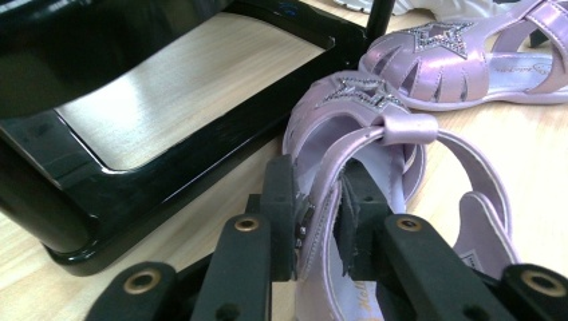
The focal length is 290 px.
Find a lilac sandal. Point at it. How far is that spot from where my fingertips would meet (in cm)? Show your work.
Where the fingertips would meet: pixel (309, 179), depth ≈ 11.4 cm
Lilac sandal: pixel (430, 59), depth ≈ 18.1 cm
Ahead = object depth - fingertip depth = 18.1 - 11.4 = 6.7 cm
Right of the fingertips ≈ 8.2 cm
Down from the fingertips ≈ -7.1 cm
Distance = √(ahead² + right² + down²) = √(6.7² + 8.2² + (-7.1)²) = 12.7 cm
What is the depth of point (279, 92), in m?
0.193
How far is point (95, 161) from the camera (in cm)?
14.7
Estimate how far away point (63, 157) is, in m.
0.148
